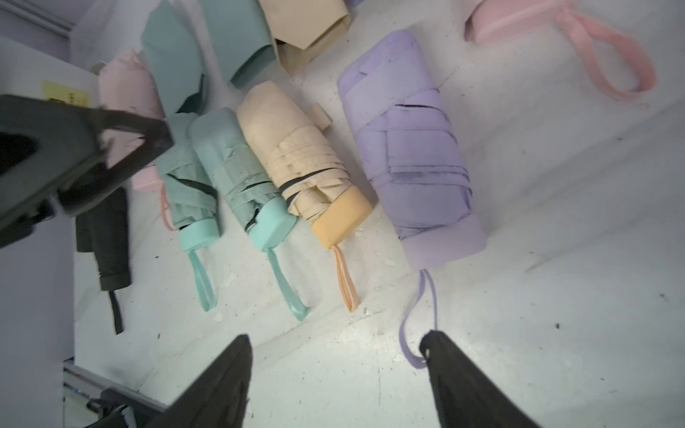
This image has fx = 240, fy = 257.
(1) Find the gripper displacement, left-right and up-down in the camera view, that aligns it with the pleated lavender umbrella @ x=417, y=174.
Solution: That's 5.5cm to the right and 3.3cm up.
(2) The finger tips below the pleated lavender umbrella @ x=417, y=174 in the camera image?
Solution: Yep.
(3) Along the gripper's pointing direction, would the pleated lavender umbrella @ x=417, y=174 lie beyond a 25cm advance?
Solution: nope
